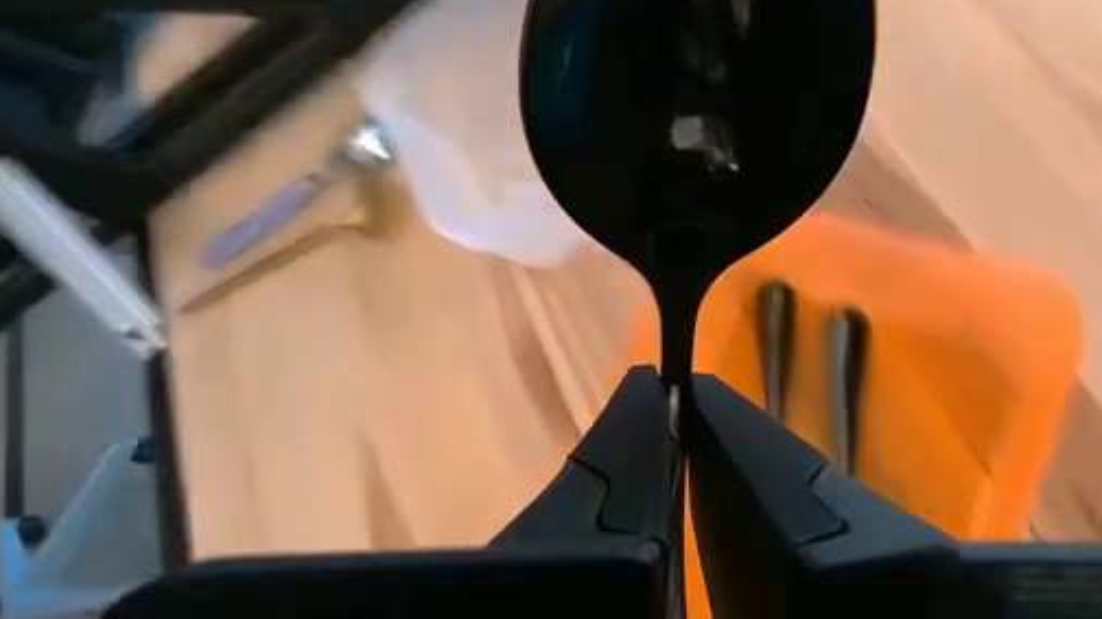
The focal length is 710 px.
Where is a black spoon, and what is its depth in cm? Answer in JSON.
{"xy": [700, 33], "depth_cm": 8.9}
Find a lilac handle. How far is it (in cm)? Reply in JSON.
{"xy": [283, 208], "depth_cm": 42.7}
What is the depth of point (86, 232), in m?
0.439
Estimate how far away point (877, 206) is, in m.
0.288
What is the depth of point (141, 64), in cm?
53.9
